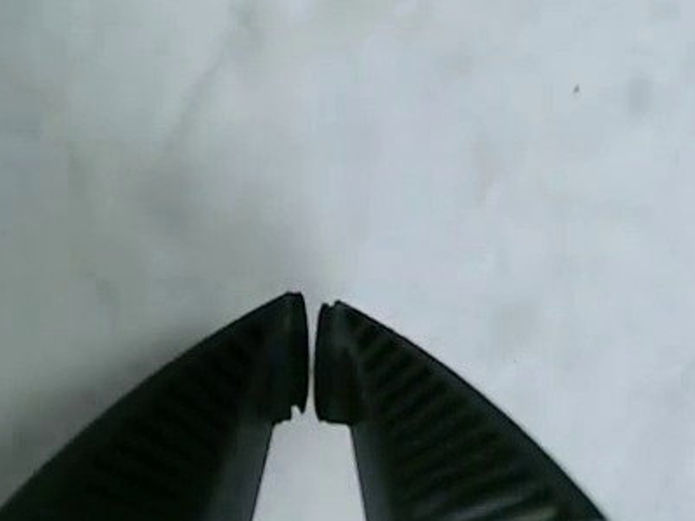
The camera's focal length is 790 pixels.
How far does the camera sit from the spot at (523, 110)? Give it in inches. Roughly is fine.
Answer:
approx. 6 inches
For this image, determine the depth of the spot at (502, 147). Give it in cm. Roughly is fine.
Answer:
approx. 15 centimetres
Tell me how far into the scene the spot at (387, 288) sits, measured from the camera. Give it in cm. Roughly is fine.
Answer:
approx. 15 centimetres
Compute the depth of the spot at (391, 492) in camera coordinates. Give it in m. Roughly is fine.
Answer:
approx. 0.09 metres
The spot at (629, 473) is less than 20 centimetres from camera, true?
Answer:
yes
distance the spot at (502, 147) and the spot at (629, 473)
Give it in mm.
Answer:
approx. 66 millimetres
